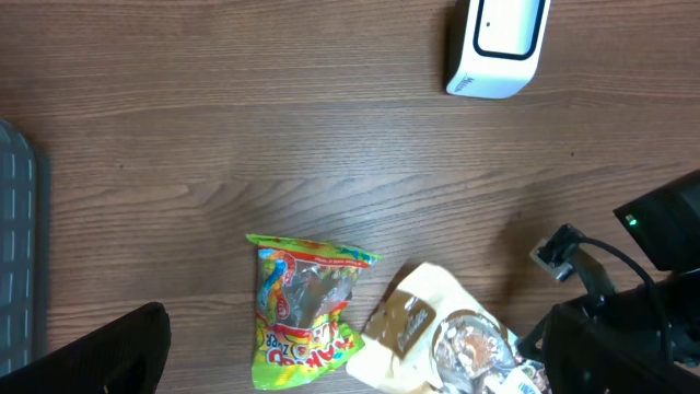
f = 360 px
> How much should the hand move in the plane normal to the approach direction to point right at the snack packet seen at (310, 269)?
left: 4.3 cm and down: 15.7 cm
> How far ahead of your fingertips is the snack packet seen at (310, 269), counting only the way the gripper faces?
22.8 cm
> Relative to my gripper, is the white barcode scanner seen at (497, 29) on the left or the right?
right
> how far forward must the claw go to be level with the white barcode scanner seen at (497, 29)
34.7 cm
